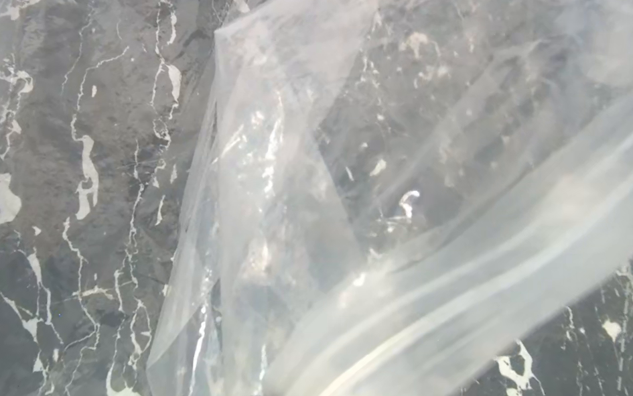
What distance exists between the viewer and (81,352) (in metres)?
0.240

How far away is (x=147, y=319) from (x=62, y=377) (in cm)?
5.1

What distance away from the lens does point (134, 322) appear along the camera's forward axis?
0.816ft

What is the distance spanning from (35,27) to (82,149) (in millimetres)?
97

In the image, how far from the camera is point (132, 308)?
0.822 feet

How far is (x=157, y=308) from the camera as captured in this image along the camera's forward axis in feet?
0.830

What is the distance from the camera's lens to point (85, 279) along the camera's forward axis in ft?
0.819

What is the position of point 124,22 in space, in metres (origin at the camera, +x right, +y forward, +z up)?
(-0.137, 0.300, 0.117)

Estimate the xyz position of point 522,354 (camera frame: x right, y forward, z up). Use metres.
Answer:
(0.118, 0.285, -0.085)

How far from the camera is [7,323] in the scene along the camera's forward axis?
23.6 centimetres

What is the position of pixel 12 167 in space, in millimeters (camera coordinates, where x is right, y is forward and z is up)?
(-188, 259, 18)

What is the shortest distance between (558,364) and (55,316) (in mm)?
291

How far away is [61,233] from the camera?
25.4cm

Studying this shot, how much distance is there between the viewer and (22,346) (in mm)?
235

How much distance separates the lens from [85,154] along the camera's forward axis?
269 mm
